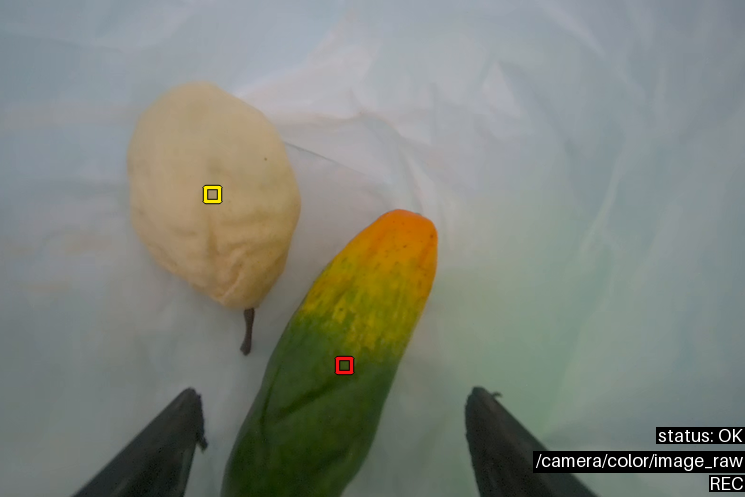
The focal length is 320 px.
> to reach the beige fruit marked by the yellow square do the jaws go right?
No.
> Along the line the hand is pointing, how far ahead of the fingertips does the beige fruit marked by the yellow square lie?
That'd be 1.7 inches.
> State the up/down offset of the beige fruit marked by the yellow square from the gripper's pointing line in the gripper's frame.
A correction of 1.8 inches up.
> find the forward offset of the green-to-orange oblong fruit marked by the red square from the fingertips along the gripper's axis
About 0.3 inches.
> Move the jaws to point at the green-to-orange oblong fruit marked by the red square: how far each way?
Roughly 0.2 inches to the right and 0.2 inches up.
